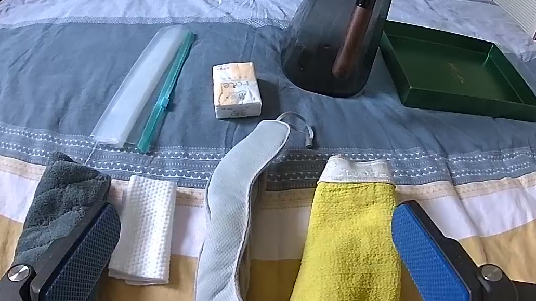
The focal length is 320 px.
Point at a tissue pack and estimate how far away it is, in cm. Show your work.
Location: (236, 90)
Opposite edges: (213, 91), (259, 89)
Size in the image = sqrt((259 - 213)^2 + (91 - 89)^2) = 46 px
Physical size ≈ 5.4 cm
Depth = focal length * physical size / size in the image = 320 * 5.4 / 46 = 37.6 cm
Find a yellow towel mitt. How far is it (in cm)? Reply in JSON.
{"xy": [343, 277], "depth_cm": 21.1}
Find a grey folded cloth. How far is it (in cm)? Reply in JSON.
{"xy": [54, 209], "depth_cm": 23.0}
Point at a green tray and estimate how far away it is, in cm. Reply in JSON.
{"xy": [460, 80], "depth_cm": 48.4}
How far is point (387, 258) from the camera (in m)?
0.222
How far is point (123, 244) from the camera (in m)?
0.247
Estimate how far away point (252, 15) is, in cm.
58.7
